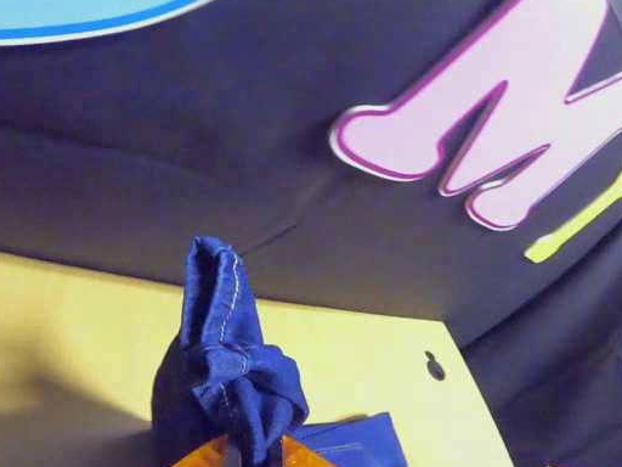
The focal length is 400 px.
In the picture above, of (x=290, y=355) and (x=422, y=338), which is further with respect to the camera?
(x=422, y=338)

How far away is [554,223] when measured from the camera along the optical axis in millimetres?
504

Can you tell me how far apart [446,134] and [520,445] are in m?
1.056

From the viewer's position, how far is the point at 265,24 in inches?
7.46

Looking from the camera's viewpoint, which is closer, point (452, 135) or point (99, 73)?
point (99, 73)

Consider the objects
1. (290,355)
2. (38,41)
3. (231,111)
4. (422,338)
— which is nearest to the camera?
(38,41)

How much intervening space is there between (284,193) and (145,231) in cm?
13.4

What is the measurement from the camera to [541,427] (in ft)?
2.647

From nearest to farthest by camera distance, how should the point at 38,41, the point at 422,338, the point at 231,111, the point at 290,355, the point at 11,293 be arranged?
the point at 38,41
the point at 231,111
the point at 11,293
the point at 290,355
the point at 422,338

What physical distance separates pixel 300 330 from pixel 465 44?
47.2 centimetres

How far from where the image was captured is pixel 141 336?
0.412 m

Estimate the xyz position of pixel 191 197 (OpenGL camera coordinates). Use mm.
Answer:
(-95, 34, -301)

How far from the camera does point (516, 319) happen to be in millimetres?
883

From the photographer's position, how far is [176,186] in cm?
28.6

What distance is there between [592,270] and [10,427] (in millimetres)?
1099

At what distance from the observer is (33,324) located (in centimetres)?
33.8

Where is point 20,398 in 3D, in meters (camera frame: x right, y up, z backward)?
(-0.285, -0.183, -0.272)

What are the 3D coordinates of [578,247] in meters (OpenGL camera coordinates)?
(0.531, -0.017, -0.634)

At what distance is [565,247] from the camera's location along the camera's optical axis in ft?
2.000

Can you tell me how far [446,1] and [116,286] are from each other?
474mm

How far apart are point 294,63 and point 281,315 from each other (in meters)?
0.426

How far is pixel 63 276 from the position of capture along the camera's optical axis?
0.400m

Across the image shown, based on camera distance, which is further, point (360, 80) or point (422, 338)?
point (422, 338)
